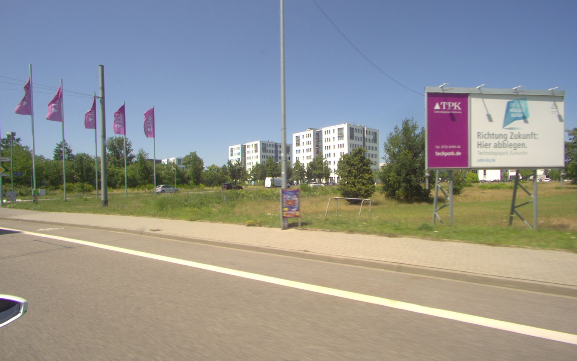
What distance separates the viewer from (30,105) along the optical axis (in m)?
26.8

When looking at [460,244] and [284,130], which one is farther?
[284,130]

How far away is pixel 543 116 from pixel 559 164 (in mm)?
2670

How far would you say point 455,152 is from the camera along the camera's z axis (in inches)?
596

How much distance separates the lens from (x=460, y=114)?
49.7 feet

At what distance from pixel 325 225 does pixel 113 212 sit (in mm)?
11863

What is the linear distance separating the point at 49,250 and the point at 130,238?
6.38 ft

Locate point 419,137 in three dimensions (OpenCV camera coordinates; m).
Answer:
(20.67, -7.39, 46.47)

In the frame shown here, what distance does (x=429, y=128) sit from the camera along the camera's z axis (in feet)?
49.0

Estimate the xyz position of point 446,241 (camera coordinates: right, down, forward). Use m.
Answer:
(3.81, 1.29, 7.12)

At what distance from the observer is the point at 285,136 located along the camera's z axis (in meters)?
9.39

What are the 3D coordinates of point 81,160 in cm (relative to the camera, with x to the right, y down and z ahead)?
(-3429, -409, 4881)

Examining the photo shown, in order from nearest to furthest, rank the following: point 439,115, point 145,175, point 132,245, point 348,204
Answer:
1. point 132,245
2. point 439,115
3. point 348,204
4. point 145,175

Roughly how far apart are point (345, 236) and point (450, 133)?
34.4 ft

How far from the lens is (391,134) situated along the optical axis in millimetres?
51699

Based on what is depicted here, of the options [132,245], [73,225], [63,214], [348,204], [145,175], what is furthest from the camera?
[145,175]

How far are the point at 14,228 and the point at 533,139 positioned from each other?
2434 centimetres

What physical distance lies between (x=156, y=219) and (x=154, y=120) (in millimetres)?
32910

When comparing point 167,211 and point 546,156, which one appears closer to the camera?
point 167,211

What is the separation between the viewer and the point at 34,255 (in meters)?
6.55

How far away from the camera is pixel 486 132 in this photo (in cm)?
1532

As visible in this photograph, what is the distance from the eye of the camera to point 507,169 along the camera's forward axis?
1559 centimetres
